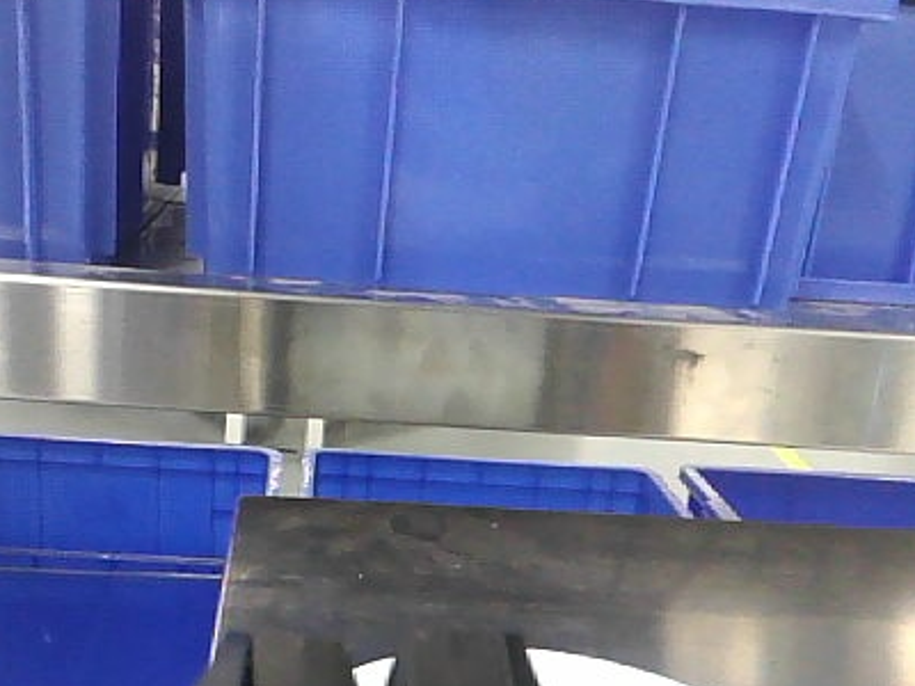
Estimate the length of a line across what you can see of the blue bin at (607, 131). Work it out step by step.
True size ≈ 30.3 cm
Opposite edges: (192, 115), (834, 140)
Size in the image = √((834 - 192)² + (140 - 115)²) = 642 px
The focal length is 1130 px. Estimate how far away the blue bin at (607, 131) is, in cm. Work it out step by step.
Distance = focal length × true size / size in the image = 1130 × 30.3 / 642 = 53.3 cm
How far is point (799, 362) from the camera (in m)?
0.557
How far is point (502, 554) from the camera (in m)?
0.522
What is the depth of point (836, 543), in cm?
56.7
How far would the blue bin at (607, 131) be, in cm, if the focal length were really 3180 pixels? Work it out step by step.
Distance = focal length × true size / size in the image = 3180 × 30.3 / 642 = 150.1 cm
